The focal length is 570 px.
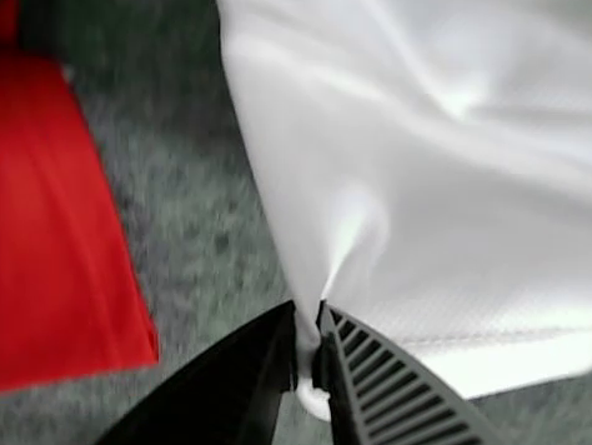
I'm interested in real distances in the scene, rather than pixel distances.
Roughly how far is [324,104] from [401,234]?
4.4 cm

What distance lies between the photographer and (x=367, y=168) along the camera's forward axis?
0.537 feet

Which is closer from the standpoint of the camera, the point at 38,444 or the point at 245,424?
the point at 245,424

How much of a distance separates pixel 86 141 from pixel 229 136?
0.041 m

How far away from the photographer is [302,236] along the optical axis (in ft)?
0.517

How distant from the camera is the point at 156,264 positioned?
0.190 metres

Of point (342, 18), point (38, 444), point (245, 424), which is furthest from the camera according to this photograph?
point (38, 444)

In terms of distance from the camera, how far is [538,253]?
0.170 metres

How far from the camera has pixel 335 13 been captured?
15.4cm

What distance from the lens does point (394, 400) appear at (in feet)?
0.311

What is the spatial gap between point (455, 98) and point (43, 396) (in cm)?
17.9

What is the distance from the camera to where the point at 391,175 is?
16.5 centimetres

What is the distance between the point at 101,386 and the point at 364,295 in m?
0.108

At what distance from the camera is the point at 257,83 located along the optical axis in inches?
6.04

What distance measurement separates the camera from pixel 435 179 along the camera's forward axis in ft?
0.546

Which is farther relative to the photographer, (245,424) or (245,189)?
(245,189)

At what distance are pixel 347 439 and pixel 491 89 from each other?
0.112 meters

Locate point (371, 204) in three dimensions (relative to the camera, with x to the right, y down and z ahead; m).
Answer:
(0.022, -0.005, 0.165)

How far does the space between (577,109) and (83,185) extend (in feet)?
0.489

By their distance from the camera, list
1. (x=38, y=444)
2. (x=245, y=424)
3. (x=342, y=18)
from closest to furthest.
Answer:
1. (x=245, y=424)
2. (x=342, y=18)
3. (x=38, y=444)

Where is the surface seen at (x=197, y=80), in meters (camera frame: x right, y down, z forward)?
(-0.028, -0.040, 0.164)

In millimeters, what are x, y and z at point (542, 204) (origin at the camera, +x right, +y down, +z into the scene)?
(74, -5, 168)
